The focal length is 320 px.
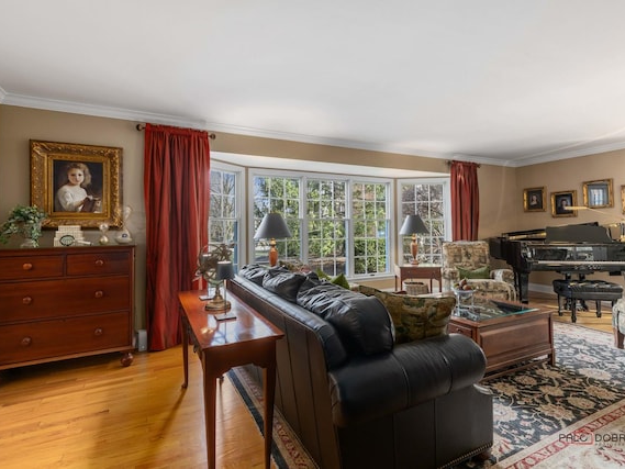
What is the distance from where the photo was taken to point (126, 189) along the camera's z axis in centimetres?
338

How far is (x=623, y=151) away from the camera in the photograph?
478 cm

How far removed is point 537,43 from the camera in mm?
2214

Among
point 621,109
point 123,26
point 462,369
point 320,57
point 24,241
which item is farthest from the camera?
point 621,109

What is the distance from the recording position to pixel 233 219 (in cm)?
439

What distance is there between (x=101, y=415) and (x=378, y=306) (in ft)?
6.78

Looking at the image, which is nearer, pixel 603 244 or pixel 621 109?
pixel 621 109

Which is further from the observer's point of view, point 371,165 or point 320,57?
point 371,165

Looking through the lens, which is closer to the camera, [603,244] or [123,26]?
[123,26]

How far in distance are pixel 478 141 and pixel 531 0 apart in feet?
10.2

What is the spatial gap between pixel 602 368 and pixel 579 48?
100 inches

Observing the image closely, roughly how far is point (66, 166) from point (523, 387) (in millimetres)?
4431

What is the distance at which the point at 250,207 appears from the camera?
453 centimetres

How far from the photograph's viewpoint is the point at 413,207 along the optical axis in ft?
18.6

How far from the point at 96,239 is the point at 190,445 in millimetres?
2332

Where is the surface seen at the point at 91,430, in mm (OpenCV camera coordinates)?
(-1386, 1227, 2024)

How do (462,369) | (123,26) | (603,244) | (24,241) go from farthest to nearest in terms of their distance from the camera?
(603,244) > (24,241) > (123,26) > (462,369)

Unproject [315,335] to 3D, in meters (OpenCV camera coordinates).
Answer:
(0.01, 0.43, 1.36)

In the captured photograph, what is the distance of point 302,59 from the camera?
95.1 inches

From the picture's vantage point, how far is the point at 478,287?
161 inches

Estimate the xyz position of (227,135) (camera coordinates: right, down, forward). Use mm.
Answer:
(-1016, -1188, 3871)

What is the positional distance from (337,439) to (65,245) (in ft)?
9.54

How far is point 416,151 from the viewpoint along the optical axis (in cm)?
513
